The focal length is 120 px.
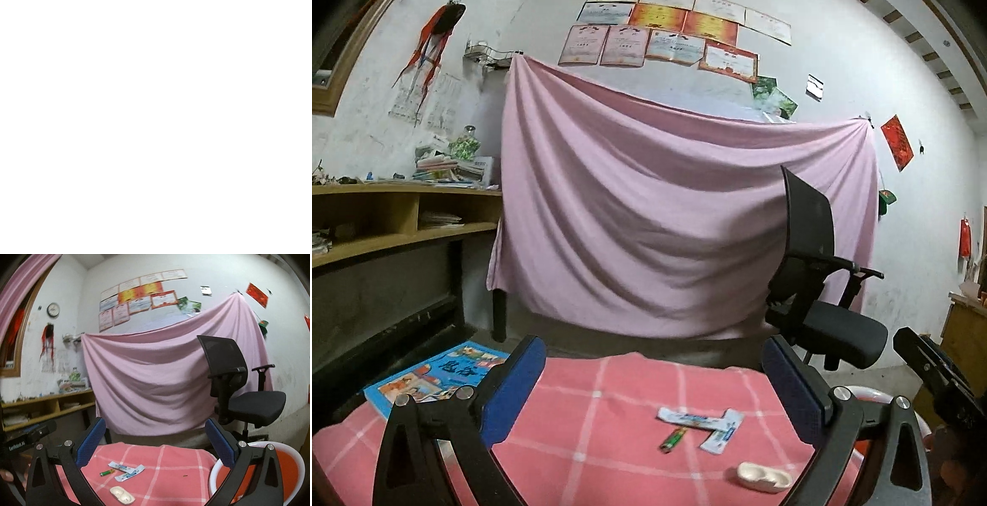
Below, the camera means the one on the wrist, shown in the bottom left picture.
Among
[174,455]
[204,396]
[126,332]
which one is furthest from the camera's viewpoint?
[126,332]

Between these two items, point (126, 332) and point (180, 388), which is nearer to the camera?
point (180, 388)

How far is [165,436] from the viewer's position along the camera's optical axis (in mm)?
1076

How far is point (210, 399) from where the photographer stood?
0.914m

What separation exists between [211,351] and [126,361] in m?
0.736

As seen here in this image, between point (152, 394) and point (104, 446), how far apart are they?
691 mm

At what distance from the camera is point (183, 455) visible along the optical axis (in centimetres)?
27.7

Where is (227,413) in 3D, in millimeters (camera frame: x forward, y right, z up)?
(529, 387, -158)

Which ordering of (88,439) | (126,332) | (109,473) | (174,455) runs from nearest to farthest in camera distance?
(88,439) < (109,473) < (174,455) < (126,332)

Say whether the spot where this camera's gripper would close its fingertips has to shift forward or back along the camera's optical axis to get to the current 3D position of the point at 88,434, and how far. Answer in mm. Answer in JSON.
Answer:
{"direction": "back", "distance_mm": 56}

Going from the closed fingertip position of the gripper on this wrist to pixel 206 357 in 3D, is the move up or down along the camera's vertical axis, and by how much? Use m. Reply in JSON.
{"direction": "up", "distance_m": 0.196}

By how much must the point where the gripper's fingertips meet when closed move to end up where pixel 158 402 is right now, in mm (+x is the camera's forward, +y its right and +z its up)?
(887, 34, -125)

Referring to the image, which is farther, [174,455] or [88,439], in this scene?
[174,455]

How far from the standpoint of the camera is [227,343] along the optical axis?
81.1cm

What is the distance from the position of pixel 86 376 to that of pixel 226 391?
1.308 meters

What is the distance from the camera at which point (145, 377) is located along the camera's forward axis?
101.7 centimetres

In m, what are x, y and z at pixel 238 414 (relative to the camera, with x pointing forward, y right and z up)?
(0.465, 0.421, -0.154)

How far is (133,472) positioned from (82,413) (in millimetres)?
1344

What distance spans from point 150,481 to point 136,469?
0.187ft

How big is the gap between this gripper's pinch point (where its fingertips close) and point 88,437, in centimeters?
7.6

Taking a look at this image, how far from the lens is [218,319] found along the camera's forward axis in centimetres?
88.1

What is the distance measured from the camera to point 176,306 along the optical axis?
1000 millimetres

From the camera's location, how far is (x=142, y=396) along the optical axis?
40.91 inches

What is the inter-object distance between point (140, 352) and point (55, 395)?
0.808 m

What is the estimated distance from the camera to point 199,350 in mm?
953

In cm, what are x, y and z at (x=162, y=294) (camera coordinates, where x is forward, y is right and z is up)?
(102.1, 9.2, 94.7)
